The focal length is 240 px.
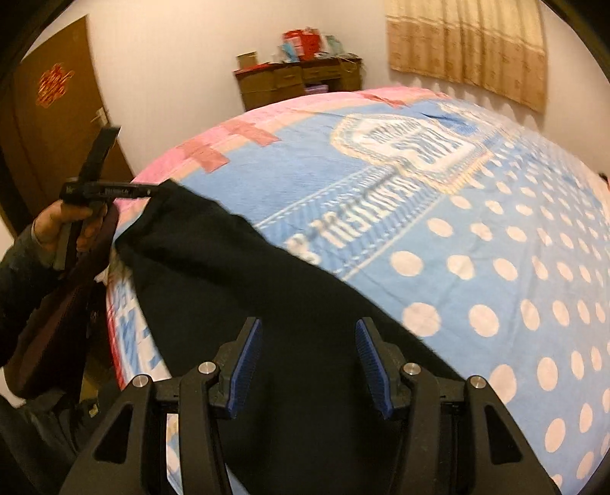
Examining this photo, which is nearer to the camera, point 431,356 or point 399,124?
point 431,356

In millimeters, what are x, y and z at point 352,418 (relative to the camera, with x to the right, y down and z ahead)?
(28, 102, 111)

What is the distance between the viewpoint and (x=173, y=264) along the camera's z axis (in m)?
0.22

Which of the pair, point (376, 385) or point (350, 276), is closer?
point (376, 385)

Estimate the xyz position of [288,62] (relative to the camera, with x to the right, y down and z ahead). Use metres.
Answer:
(-0.162, -1.800, 1.742)

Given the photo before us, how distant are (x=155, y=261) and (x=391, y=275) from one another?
0.25 meters

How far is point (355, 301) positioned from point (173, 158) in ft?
1.76

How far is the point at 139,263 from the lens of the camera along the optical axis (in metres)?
0.24

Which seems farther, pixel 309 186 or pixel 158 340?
pixel 309 186

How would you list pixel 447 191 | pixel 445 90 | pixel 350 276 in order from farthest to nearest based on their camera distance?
pixel 445 90 > pixel 447 191 > pixel 350 276

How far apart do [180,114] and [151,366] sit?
85.30 inches

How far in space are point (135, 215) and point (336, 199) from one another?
37.5 centimetres

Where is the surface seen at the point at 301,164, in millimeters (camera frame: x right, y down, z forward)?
(-6, -134, 363)

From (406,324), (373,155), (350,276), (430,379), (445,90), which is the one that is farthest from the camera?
(445,90)

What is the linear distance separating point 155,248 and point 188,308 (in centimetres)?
10.9

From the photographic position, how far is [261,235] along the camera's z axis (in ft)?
0.79

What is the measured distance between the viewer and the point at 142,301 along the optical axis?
7.86 inches

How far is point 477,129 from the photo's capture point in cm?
47.1

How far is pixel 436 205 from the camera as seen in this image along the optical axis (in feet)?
0.84

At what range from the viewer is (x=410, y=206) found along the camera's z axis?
0.26 meters

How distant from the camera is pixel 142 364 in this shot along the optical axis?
0.508 feet

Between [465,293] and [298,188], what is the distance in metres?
0.24

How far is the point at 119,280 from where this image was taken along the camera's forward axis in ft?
0.79
